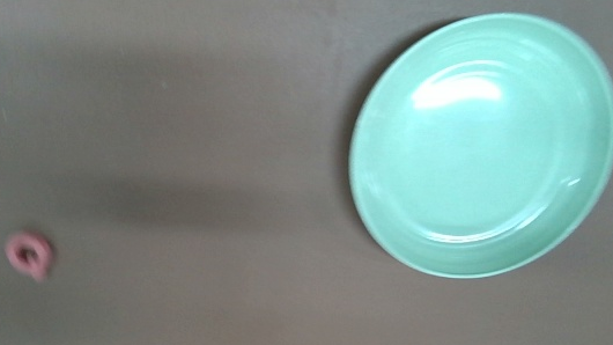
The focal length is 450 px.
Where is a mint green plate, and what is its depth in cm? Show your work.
Location: (485, 142)
Edge pixels: (383, 246), (585, 43)
Apparent size = sqrt((585 - 383)^2 + (246 - 43)^2) = 286 px
True size: about 20.0 cm
Distance = focal length * true size / apparent size = 450 * 20.0 / 286 = 31.5 cm
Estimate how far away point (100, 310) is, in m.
0.392
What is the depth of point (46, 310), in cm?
39.1
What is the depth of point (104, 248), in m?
0.373
